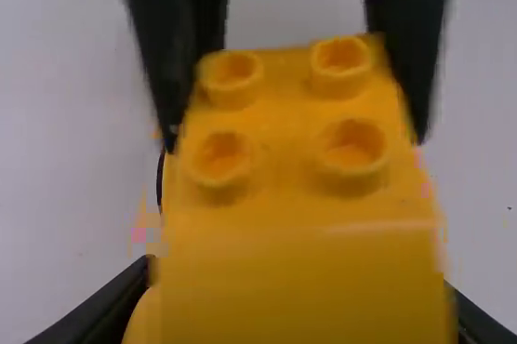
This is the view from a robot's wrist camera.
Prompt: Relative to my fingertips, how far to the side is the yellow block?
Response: 0.003 m to the right, roughly.

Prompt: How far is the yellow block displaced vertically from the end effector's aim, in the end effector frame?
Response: The yellow block is 0.043 m up.

